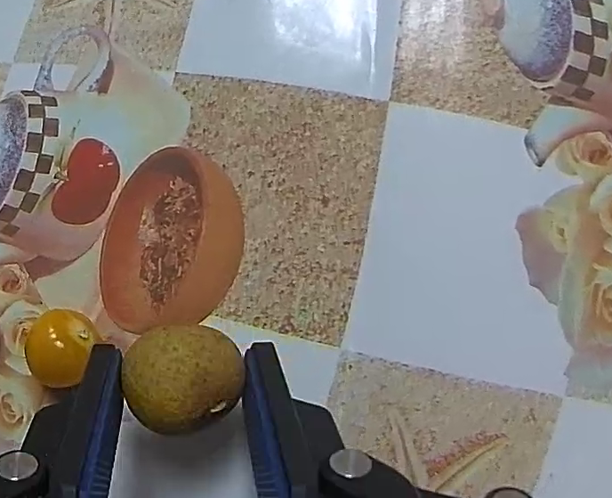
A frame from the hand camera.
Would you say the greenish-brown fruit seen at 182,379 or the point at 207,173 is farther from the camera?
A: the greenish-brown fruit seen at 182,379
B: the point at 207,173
B

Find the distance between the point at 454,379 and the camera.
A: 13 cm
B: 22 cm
A

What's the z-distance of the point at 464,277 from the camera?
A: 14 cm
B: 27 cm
A

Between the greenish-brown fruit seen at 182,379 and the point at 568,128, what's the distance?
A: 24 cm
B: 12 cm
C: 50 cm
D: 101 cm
B

